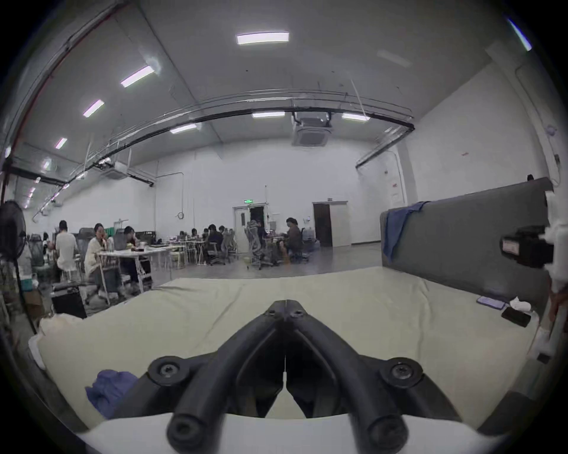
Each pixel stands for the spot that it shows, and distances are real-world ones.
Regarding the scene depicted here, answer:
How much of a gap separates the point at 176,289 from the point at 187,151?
8.64 meters

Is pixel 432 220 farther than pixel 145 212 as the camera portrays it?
No

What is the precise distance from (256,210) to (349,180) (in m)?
4.60

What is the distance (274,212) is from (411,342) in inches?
279.61

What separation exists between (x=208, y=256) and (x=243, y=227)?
8.987 feet

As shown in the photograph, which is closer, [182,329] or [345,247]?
[182,329]

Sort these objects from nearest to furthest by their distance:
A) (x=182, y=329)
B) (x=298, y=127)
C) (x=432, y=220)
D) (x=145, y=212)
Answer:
(x=182, y=329) → (x=432, y=220) → (x=298, y=127) → (x=145, y=212)

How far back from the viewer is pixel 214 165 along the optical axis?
7244mm

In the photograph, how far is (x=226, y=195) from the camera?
7.24 m

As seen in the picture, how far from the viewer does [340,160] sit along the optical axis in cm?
750.3

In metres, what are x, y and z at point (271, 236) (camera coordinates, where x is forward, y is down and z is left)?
(4.505, 0.236, 0.338)

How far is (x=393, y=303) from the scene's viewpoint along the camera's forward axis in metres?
0.67

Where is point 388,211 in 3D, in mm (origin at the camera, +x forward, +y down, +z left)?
(1284, -140, -909)

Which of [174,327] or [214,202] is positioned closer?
[174,327]

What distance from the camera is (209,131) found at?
557.2cm

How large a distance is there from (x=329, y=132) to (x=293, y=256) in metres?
3.58

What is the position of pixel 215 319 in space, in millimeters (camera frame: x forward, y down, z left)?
(674, 432, 323)

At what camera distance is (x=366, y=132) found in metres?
6.68

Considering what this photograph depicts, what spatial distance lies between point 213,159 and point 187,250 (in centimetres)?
464.8

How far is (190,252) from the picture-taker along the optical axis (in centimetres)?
503.6

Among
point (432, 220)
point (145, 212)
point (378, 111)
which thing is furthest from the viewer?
point (145, 212)

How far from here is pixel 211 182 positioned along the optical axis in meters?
7.22

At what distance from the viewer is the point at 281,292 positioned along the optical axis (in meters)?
1.05
